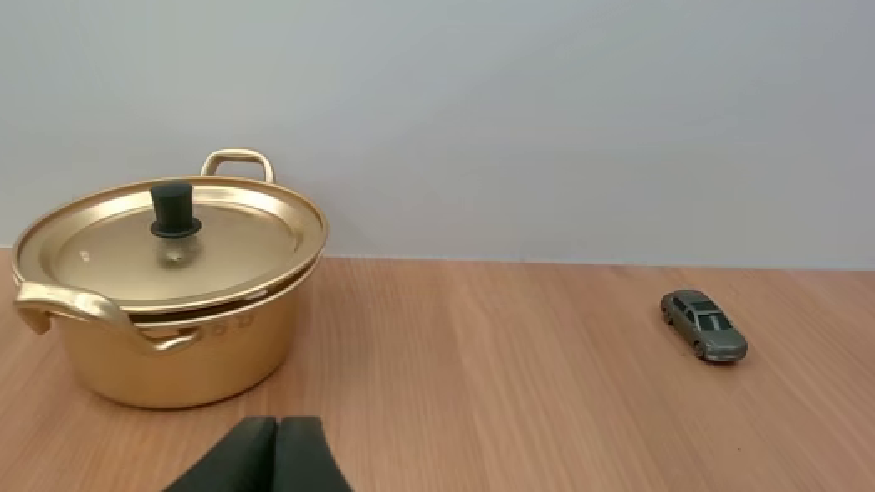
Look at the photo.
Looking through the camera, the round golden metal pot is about 32 centimetres away.
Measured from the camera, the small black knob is 35 centimetres away.
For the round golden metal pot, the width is 14 centimetres.
